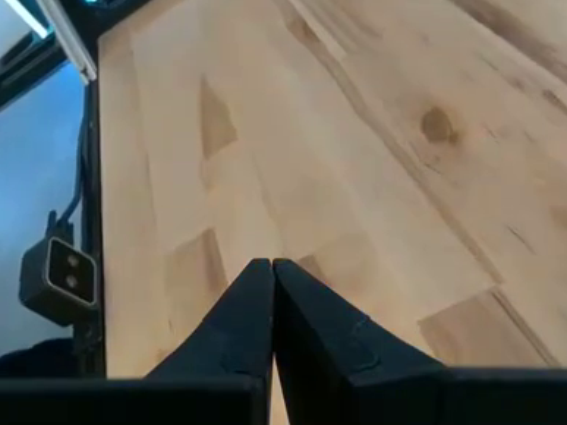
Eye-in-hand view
Checking: how far is the point at (545, 21) from my camera right now? Roughly is fine. Answer in a sentence.
=> The estimated depth of the point at (545, 21) from the camera is 303 mm.
Which is the more distant of the point at (106, 422) and the point at (128, 144)? Answer in a sentence.
=> Given the point at (106, 422) and the point at (128, 144), the farther one from the lens is the point at (128, 144).
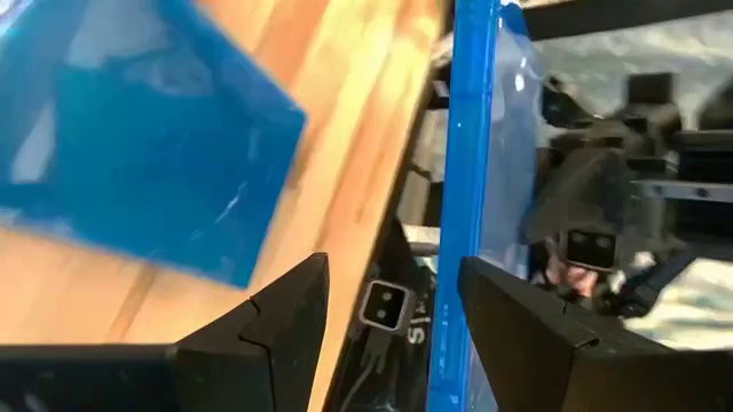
Checking: how far is the point at (173, 161) from my camera right now? Roughly is fine. Answer in a sentence.
=> The estimated depth of the point at (173, 161) from the camera is 197 mm.
Which is the more distant of the point at (213, 284) and the point at (131, 301)? Answer in a sentence.
=> Given the point at (213, 284) and the point at (131, 301), the farther one from the lens is the point at (213, 284).
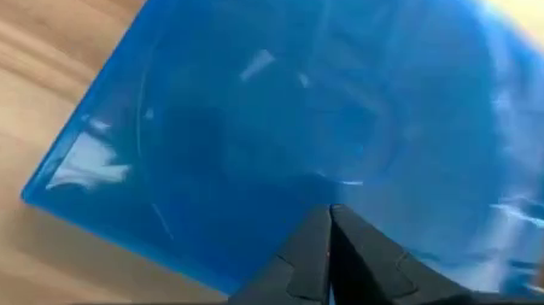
Checking: how far is the point at (142, 80) from my camera right now? Roughly is fine. Answer in a sentence.
=> The estimated depth of the point at (142, 80) from the camera is 125 mm.
Which is the more distant of the point at (516, 93) and the point at (203, 130)? Answer in a sentence.
=> Given the point at (516, 93) and the point at (203, 130), the farther one from the lens is the point at (516, 93).
